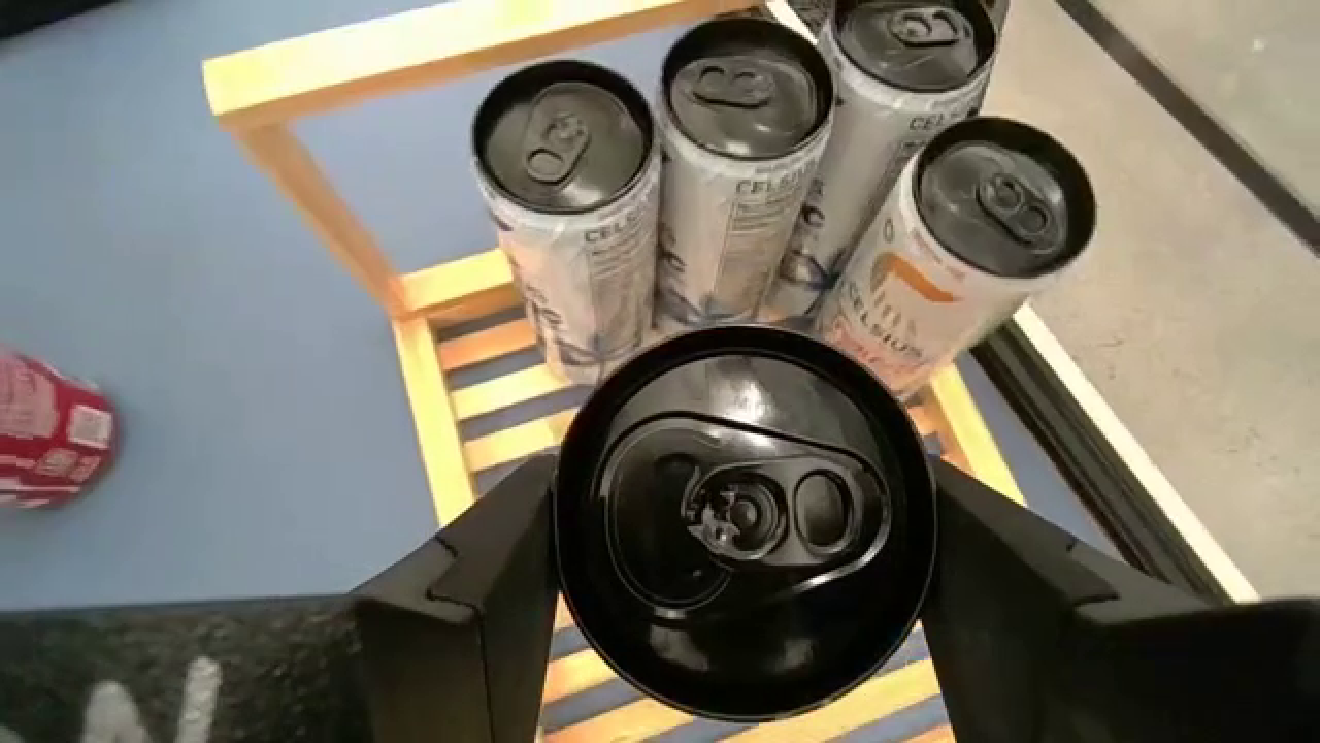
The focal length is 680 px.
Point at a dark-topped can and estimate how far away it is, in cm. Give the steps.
Location: (982, 225)
Edges: (893, 192), (1011, 310)
Apparent span = sqrt((1011 - 893)^2 + (310 - 192)^2) = 167 px
Physical span: about 5.0 cm
Depth = focal length * physical span / apparent span = 680 * 5.0 / 167 = 20.4 cm
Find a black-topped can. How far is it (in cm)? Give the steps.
Location: (566, 147)
Edges: (500, 234), (659, 207)
Apparent span = sqrt((659 - 500)^2 + (234 - 207)^2) = 161 px
Physical span: about 4.9 cm
Depth = focal length * physical span / apparent span = 680 * 4.9 / 161 = 20.7 cm
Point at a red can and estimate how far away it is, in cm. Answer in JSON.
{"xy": [56, 413], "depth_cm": 28.1}
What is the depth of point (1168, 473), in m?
1.17
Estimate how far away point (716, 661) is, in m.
0.09
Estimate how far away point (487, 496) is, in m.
0.09
